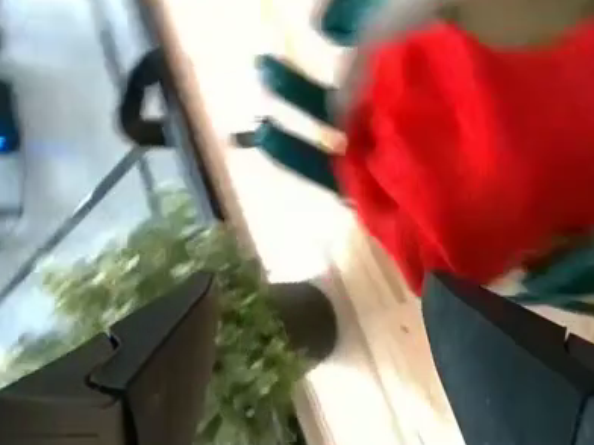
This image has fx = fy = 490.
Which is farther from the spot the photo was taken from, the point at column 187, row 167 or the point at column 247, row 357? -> point at column 187, row 167
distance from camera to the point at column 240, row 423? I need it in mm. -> 227
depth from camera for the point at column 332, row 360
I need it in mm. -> 384
